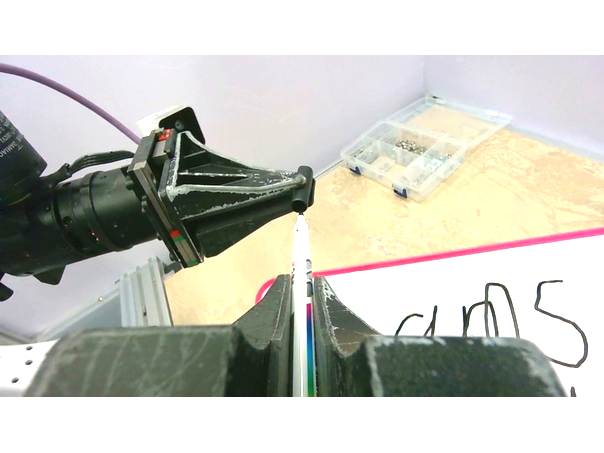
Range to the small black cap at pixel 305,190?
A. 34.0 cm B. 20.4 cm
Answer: B. 20.4 cm
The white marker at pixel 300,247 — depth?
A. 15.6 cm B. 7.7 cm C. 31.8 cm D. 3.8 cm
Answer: A. 15.6 cm
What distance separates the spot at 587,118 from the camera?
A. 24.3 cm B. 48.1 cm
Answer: B. 48.1 cm
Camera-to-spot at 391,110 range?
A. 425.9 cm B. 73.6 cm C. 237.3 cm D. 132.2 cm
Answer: B. 73.6 cm
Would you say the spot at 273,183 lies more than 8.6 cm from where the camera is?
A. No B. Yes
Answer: B. Yes
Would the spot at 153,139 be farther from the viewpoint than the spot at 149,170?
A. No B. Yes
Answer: B. Yes
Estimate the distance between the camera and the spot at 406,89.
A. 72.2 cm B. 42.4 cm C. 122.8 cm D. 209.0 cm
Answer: A. 72.2 cm
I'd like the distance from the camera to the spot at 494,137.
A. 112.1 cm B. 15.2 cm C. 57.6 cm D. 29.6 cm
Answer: C. 57.6 cm
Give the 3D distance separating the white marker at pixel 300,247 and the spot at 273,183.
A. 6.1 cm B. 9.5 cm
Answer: A. 6.1 cm
